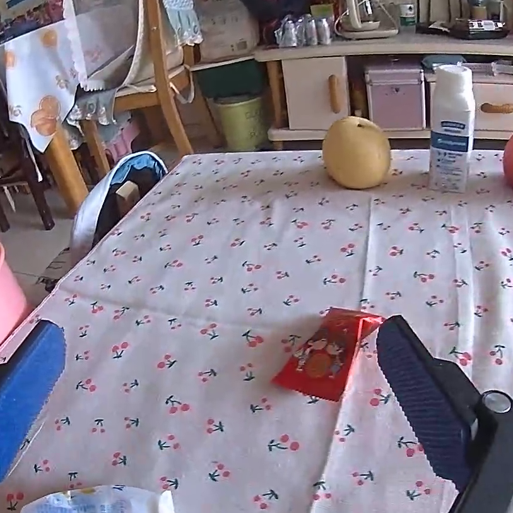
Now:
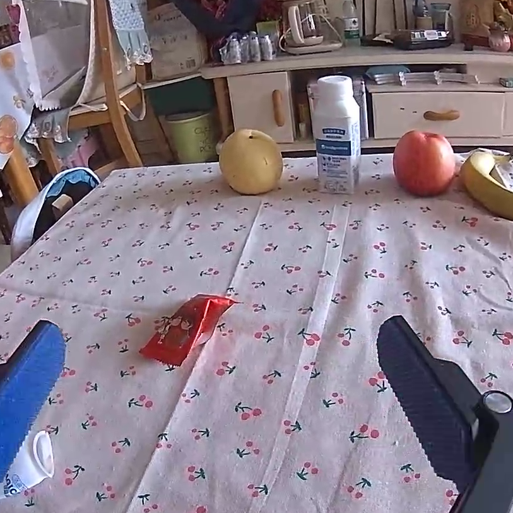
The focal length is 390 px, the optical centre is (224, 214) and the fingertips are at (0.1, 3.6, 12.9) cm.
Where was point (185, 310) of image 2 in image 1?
[329, 330]
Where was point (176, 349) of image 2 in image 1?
[325, 378]
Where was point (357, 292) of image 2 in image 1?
[498, 304]
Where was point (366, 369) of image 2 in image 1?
out of view
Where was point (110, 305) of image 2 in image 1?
[219, 319]
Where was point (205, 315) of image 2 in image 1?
[358, 337]
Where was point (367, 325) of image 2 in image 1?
out of view
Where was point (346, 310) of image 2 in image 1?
[491, 324]
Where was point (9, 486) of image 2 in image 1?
out of view
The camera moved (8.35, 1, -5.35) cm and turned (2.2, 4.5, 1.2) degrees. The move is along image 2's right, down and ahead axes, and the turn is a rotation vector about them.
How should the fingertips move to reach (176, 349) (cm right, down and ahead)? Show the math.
In image 1: (325, 378)
Lens distortion: too large to triangulate
Depth ≈ 27.4 cm
Right of the camera ≈ -3.5 cm
Down from the camera ≈ 9.9 cm
From the fingertips = (right, down, depth) - fingertips = (-3.5, 9.9, 27.4) - (0.1, 3.6, 12.9) = (-3.6, 6.3, 14.5) cm
Would closing now pinch that exact spot? no
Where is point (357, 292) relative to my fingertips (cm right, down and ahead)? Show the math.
In image 1: (498, 304)
Lens distortion: too large to triangulate
Depth ≈ 30.9 cm
Right of the camera ≈ 11.2 cm
Down from the camera ≈ 6.5 cm
From the fingertips = (right, down, depth) - fingertips = (11.2, 6.5, 30.9) - (0.1, 3.6, 12.9) = (11.1, 2.9, 18.0) cm
Would closing now pinch that exact spot? no
